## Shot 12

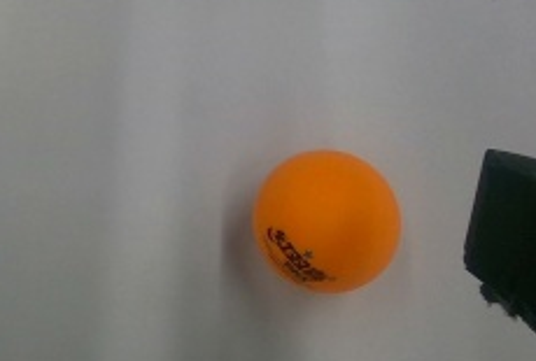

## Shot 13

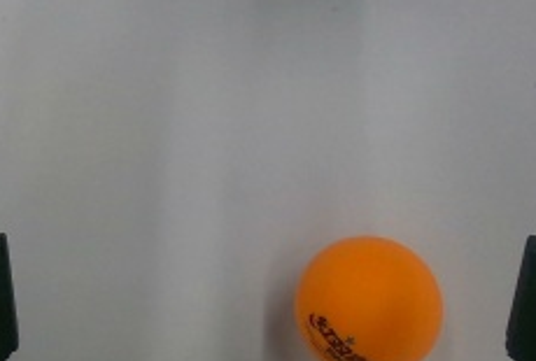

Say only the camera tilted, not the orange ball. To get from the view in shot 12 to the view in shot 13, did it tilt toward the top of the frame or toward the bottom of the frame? Toward the top of the frame
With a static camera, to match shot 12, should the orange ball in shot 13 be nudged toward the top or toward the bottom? Toward the top
